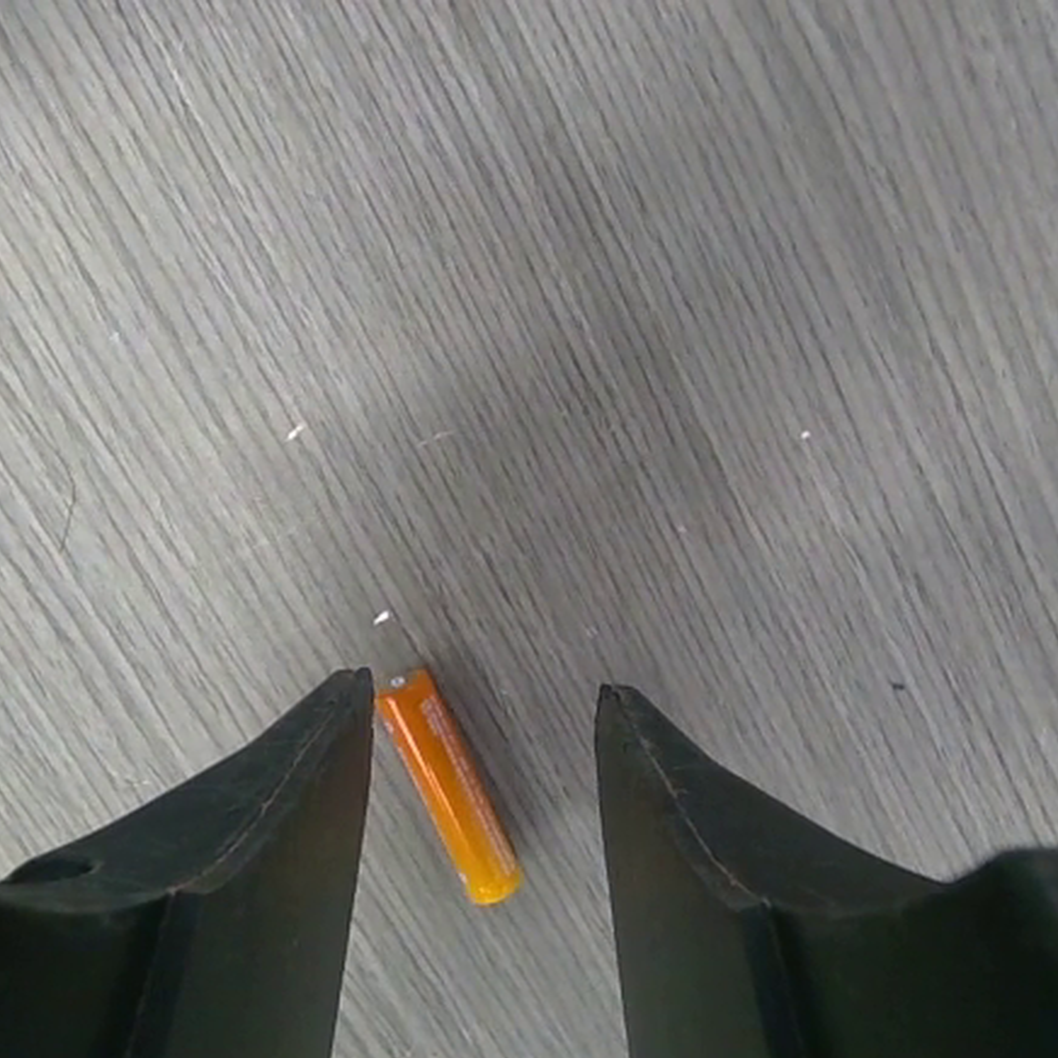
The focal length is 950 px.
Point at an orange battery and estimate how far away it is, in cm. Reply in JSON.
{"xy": [423, 726], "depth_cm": 16.3}
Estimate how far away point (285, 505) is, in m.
0.161
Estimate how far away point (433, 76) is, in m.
0.147
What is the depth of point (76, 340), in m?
0.155
